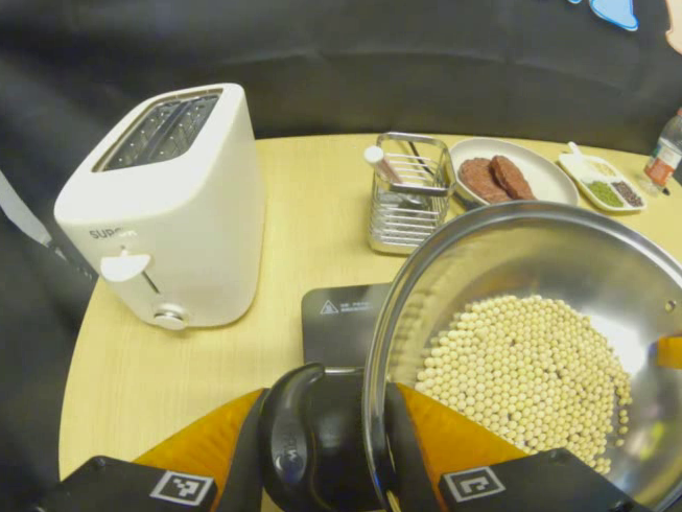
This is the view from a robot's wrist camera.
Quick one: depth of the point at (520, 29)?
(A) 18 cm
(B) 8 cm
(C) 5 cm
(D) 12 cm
A
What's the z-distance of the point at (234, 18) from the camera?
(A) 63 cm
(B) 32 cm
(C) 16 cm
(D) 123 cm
C
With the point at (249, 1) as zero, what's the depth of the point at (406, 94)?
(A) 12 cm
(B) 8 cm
B
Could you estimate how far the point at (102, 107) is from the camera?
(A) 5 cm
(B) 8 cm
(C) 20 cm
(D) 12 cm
C
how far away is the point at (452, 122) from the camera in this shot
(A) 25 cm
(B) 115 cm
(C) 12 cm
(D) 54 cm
A
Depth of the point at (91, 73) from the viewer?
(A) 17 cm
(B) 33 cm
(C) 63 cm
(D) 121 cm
A
